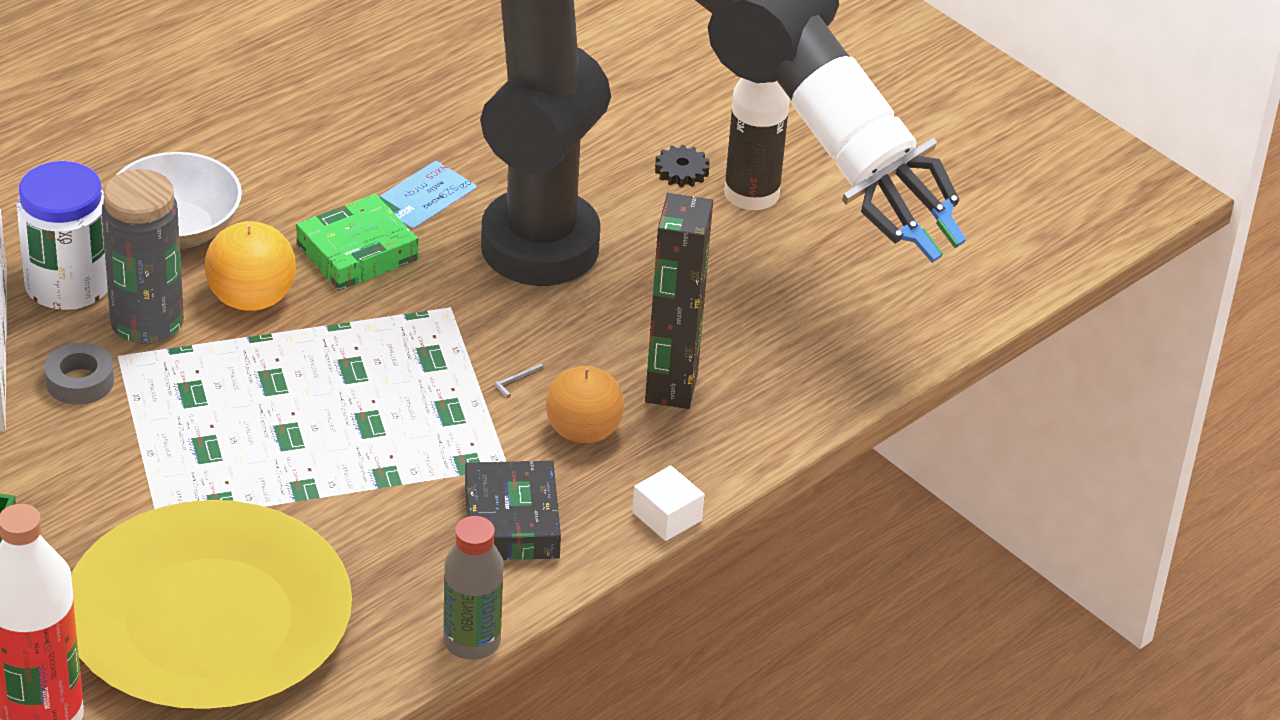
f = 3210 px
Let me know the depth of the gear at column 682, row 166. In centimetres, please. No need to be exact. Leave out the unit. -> 301
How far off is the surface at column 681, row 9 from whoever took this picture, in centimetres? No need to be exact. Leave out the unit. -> 321
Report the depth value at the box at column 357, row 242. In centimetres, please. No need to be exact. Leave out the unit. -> 288
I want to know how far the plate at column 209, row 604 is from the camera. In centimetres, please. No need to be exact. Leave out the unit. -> 258
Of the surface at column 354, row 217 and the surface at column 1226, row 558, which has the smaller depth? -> surface at column 354, row 217
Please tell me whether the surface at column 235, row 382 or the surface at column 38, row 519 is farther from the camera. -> surface at column 235, row 382
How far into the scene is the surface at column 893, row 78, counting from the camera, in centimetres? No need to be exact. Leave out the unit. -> 315
